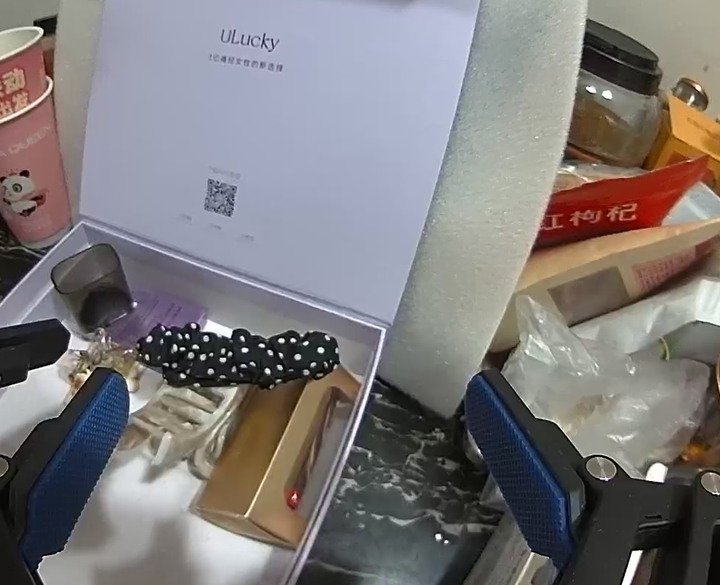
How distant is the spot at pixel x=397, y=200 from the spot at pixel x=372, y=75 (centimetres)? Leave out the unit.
6.4
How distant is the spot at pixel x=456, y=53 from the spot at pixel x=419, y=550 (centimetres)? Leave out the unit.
26.4
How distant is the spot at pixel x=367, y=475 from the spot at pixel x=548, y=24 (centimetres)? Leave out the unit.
25.4
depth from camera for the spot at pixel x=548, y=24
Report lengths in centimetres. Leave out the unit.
15.6
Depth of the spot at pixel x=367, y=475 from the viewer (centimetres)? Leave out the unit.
25.6
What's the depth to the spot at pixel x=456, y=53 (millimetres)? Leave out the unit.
191
